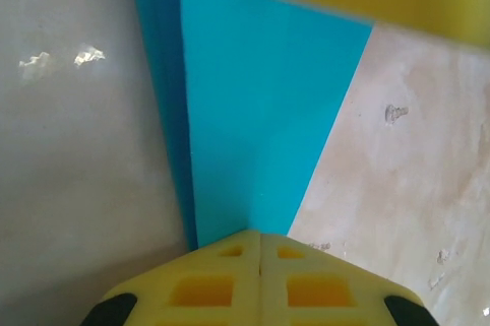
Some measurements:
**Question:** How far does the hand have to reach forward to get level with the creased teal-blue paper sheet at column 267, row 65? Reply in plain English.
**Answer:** Measured along the approach axis, the fingertips are short of the creased teal-blue paper sheet by 1.7 cm.

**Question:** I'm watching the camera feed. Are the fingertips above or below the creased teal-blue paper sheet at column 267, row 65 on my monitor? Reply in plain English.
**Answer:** In the image, the fingertips are below the creased teal-blue paper sheet at column 267, row 65.

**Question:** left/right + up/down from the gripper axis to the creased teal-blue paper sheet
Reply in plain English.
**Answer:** For a straight-on approach to the creased teal-blue paper sheet, shift the end effector 0.1 cm right and 4.0 cm up.

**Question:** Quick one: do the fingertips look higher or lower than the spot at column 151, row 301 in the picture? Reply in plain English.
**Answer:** The fingertips are higher in the picture.

